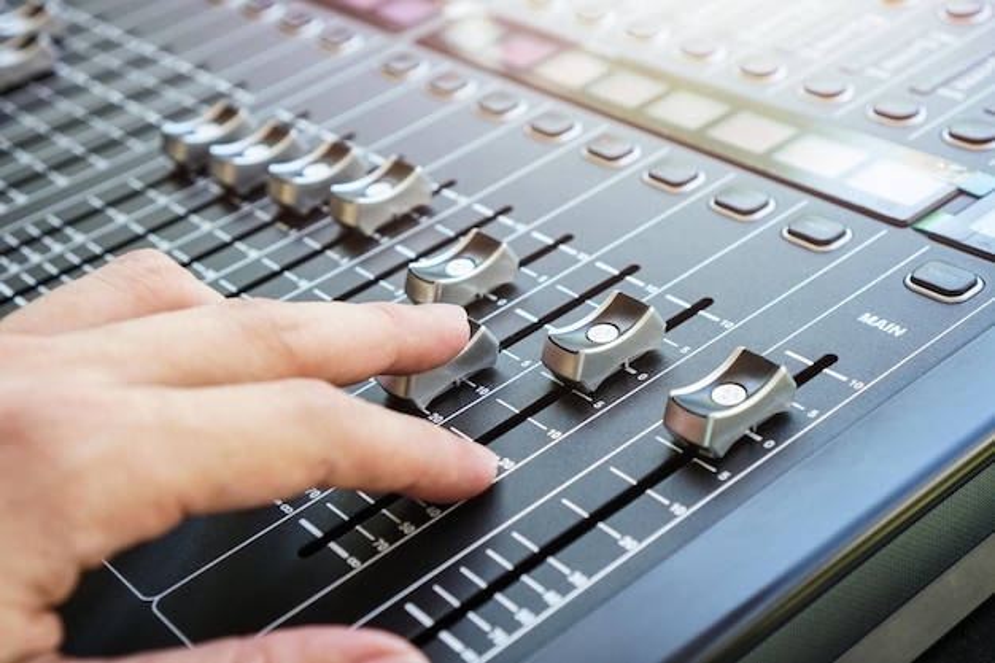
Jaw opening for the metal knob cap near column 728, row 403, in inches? 0.4
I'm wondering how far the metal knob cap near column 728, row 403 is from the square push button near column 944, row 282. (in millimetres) 52
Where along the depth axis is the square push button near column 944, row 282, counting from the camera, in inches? 13.9
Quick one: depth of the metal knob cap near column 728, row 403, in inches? 12.8
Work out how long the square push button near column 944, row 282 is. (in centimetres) 1.3
